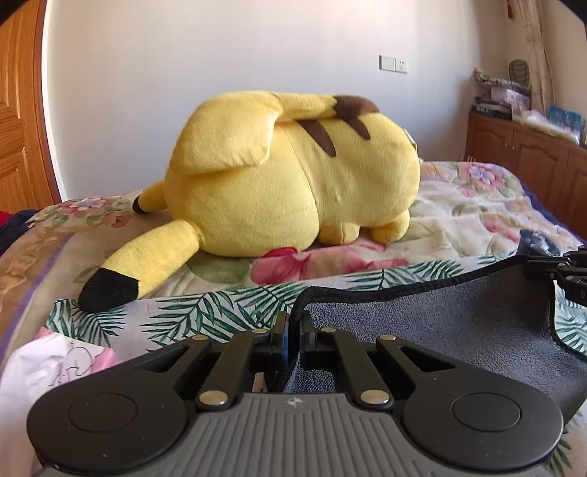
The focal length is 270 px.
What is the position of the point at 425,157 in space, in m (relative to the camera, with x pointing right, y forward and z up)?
(0.773, 1.436, 0.584)

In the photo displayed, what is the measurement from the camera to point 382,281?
0.952ft

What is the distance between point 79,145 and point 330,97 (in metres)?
1.453

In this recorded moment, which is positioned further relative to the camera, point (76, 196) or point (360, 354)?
point (76, 196)

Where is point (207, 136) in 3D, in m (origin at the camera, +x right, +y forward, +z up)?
(-0.098, 0.270, 0.130)

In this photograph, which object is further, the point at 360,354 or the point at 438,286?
the point at 438,286

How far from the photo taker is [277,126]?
0.336 metres

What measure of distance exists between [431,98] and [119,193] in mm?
1832

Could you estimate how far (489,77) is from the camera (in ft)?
3.518

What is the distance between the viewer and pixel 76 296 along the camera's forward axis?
0.902 ft

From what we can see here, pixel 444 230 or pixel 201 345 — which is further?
pixel 444 230

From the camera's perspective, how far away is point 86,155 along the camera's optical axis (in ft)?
3.547

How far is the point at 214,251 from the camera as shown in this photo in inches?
13.08

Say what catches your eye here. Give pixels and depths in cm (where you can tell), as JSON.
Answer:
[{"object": "big yellow plush toy", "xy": [294, 183], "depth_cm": 33.6}, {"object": "floral bedspread", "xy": [458, 219], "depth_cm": 46.3}, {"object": "pink-white packet", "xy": [55, 367]}, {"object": "dark grey towel", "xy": [440, 330], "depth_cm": 17.6}]

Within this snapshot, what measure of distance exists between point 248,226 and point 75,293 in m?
0.263

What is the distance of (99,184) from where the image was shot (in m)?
1.187

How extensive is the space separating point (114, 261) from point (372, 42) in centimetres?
147.9

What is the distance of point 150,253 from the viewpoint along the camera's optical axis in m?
0.273
